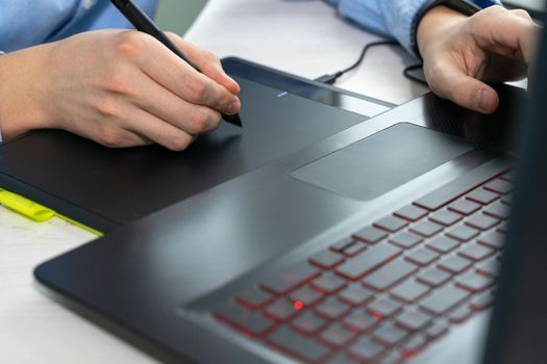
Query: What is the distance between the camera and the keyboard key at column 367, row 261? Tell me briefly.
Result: The depth is 61 centimetres.
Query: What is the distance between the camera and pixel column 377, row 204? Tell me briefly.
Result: The depth is 66 centimetres.
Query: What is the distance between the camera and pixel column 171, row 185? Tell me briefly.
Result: The depth is 71 centimetres.
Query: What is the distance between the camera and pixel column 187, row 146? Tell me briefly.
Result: The depth is 75 centimetres.
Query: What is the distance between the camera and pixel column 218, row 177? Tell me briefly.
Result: The depth is 71 centimetres.
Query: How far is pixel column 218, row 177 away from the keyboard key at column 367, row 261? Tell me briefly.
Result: roughly 14 centimetres
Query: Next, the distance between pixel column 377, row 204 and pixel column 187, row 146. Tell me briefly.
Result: ~15 centimetres
